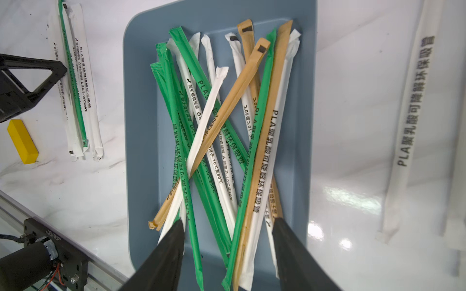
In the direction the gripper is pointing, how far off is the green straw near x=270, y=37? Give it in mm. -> 104 mm.
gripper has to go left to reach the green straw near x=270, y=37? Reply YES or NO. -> NO.
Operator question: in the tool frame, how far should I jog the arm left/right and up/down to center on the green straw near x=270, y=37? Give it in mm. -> 36 mm to the right, 100 mm up.
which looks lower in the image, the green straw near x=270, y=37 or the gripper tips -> The gripper tips.
